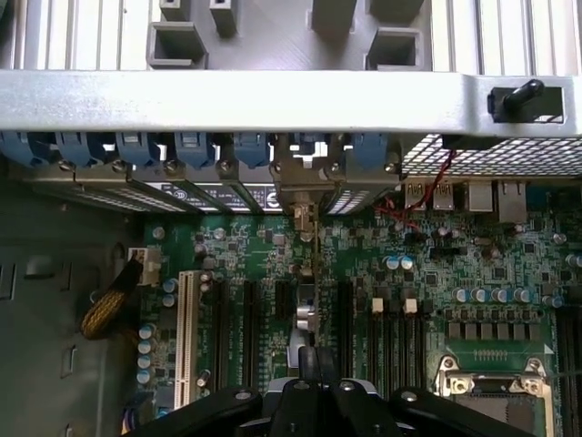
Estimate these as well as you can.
(1) What's the depth to the surface at (283, 49) (inches)? Leave out the unit.
Solution: 10.7
(2) What's the depth to the surface at (110, 121) (inches)? Leave out the unit.
Solution: 3.6
(3) What's the depth to the surface at (201, 106) (inches)? Leave out the unit.
Solution: 3.6
(4) What's the depth to the surface at (394, 159) (inches)? Leave out the unit.
Solution: 5.2
(5) What's the depth to the surface at (326, 288) (inches)? Leave out the unit.
Solution: 9.4
(6) What's the depth to the surface at (110, 221) (inches)? Leave out the unit.
Solution: 8.4
(7) Give me the depth of the surface at (429, 422). (in inches) Leave out the unit.
Solution: 3.6
